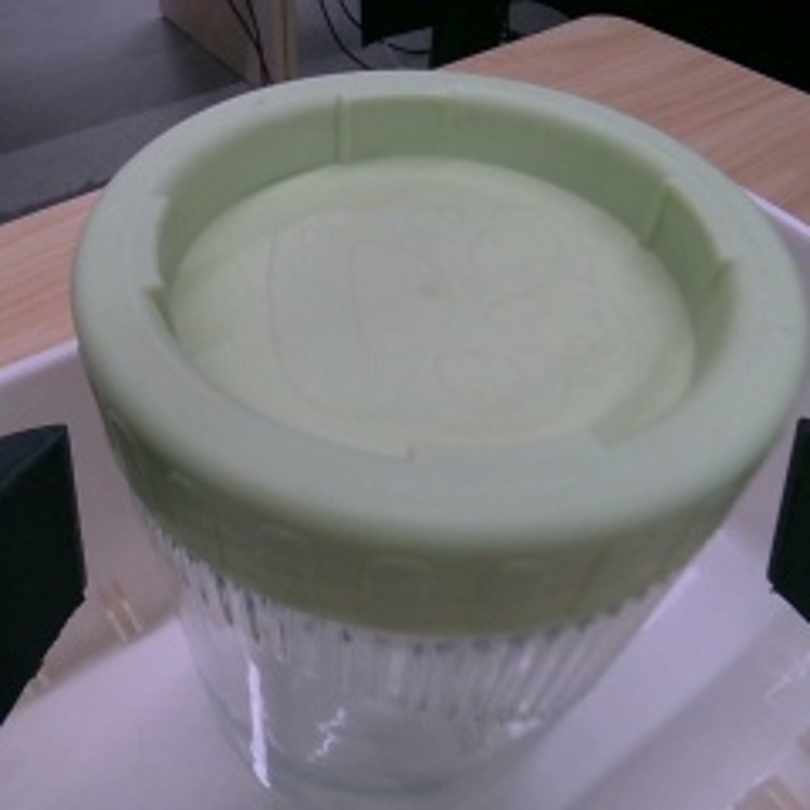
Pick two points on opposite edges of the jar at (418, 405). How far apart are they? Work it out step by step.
True size ≈ 7.3 cm
Edges: (152, 516), (789, 253)
Apparent size = √((789 − 152)² + (516 − 253)²) = 689 px
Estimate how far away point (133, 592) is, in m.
0.194
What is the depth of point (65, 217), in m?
0.317
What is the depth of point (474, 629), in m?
0.065
